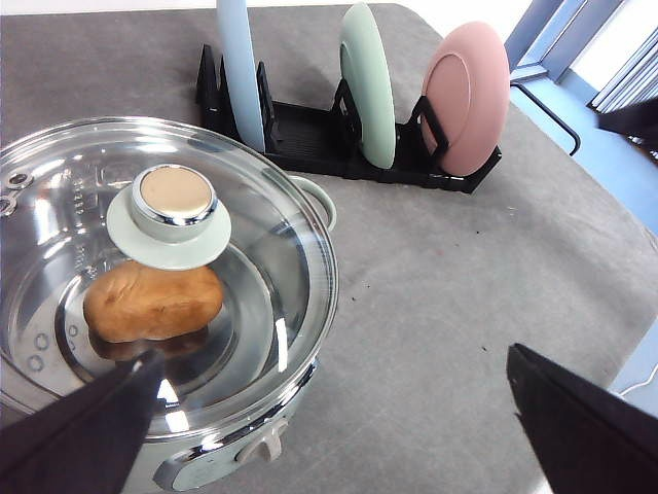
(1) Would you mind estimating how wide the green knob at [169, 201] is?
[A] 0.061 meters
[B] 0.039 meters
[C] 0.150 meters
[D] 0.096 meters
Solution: A
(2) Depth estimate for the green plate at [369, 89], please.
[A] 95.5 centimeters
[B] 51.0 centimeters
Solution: B
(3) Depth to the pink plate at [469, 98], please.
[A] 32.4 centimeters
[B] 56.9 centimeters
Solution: B
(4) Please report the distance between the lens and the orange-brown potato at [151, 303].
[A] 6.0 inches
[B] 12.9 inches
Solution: B
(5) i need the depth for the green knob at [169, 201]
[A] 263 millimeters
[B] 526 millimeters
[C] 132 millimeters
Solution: A
